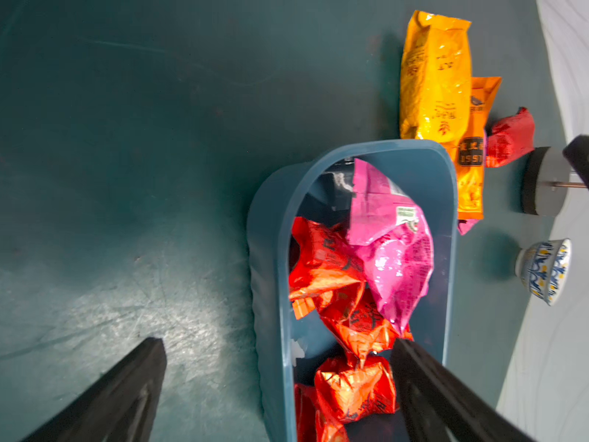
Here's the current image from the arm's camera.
Question: What is the distance between the camera and the green mat at column 166, row 318 in cm?
Answer: about 14.8 cm

Question: What is the distance between the camera and the spot at pixel column 447, row 341 in cm?
Answer: about 21.6 cm

Question: What is the distance between the camera and the spot at pixel column 520, row 273 in cm?
Answer: about 48.9 cm

Question: What is the distance between the camera and the spot at pixel column 111, row 242 in cm?
Answer: about 12.6 cm

Question: What is the distance between the camera and the spot at pixel column 32, row 244 in cm?
Answer: about 10.9 cm

Question: What is the distance between the camera and the spot at pixel column 429, row 19 in cm?
Answer: about 20.1 cm

